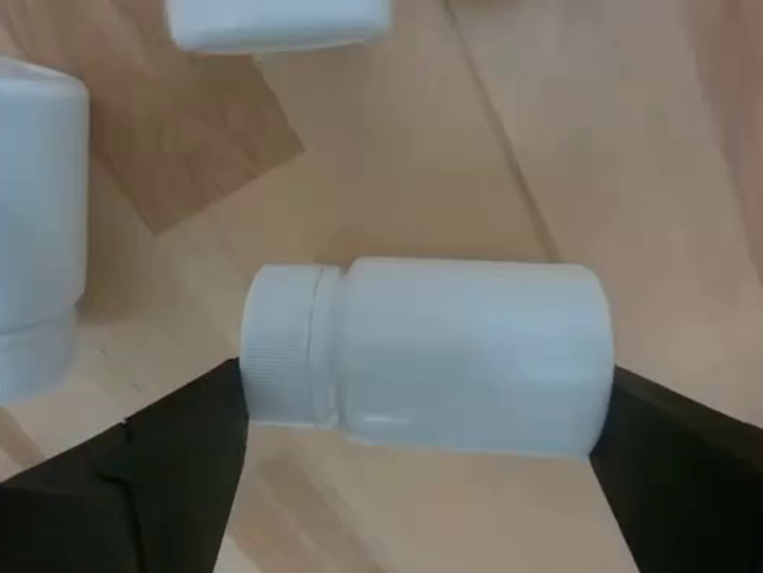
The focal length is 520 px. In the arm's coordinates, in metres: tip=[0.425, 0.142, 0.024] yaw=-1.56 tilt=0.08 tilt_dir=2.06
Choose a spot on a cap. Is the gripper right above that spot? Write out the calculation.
Cap: pixel (288, 331)
Going straight down, the gripper lands at: (416, 377)
Error right in the picture ≈ -0.025 m
Error up in the picture ≈ 0.014 m
Picture right, in the arm's axes = (cos(yaw), sin(yaw)) = (cos(-1.56), sin(-1.56)) = (0.011, -1.000)
Picture up, in the arm's axes = (-sin(yaw), cos(yaw)) = (1.000, 0.011)
Move = error right * picture right + error up * picture up = -0.025 * (0.011, -1.000) + 0.014 * (1.000, 0.011) = (0.014, 0.025) m
New position = tip + move = (0.425, 0.142) + (0.014, 0.025) = (0.439, 0.167) m
Distance to move = sqrt(0.014^2 + 0.025^2) = 0.029 m
Lined up (within 0.02 m)? 0.029 >= 0.02, so no
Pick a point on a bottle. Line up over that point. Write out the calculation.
Bottle: pixel (407, 350)
Going straight down, the gripper lands at: (416, 377)
Error right in the picture ≈ -0.002 m
Error up in the picture ≈ 0.013 m
Picture right, in the arm's axes = (cos(yaw), sin(yaw)) = (cos(-1.56), sin(-1.56)) = (0.011, -1.000)
Picture up, in the arm's axes = (-sin(yaw), cos(yaw)) = (1.000, 0.011)
Move = error right * picture right + error up * picture up = -0.002 * (0.011, -1.000) + 0.013 * (1.000, 0.011) = (0.013, 0.002) m
New position = tip + move = (0.425, 0.142) + (0.013, 0.002) = (0.438, 0.144) m
Distance to move = sqrt(0.013^2 + 0.002^2) = 0.013 m
Lined up before moving (within 0.02 m)? 0.013 < 0.02, so yes
